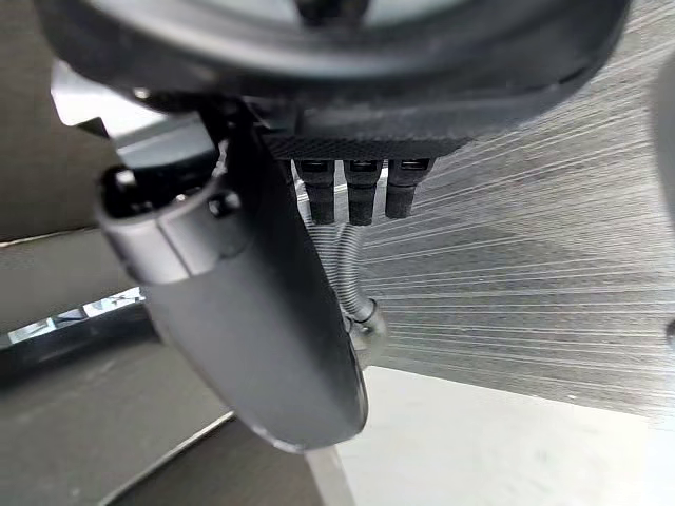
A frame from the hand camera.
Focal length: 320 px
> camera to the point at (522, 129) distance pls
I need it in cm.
About 56.4 centimeters
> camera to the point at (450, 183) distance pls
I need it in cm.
About 69.4 centimeters
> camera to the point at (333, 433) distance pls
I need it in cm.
About 8.9 centimeters
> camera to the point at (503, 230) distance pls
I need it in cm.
About 64.9 centimeters
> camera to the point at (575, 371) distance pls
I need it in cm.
About 64.0 centimeters
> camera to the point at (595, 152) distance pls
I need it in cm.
About 50.4 centimeters
